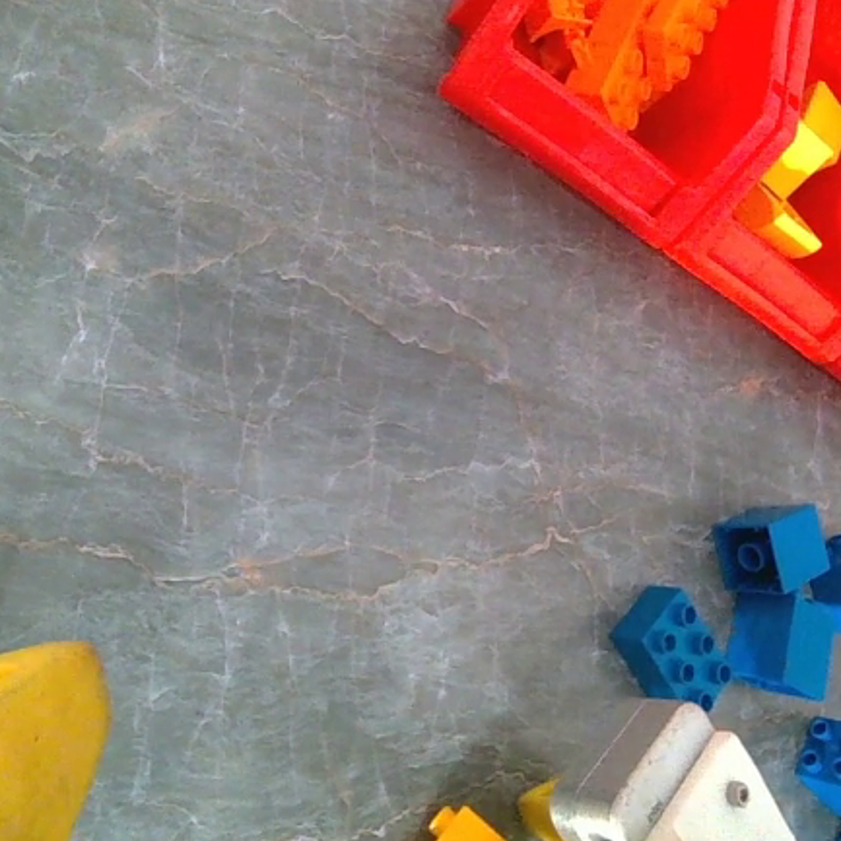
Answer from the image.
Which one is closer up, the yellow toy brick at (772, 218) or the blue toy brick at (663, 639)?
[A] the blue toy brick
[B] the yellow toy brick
A
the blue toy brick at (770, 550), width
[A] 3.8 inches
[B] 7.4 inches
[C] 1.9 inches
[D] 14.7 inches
C
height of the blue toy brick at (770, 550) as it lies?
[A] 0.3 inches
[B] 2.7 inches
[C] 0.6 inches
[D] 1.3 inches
D
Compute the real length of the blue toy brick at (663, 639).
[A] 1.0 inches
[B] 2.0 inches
B
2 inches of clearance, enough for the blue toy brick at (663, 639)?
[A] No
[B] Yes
B
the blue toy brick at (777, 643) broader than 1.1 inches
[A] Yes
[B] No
A
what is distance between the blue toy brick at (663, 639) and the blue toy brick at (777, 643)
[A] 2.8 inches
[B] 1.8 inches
A
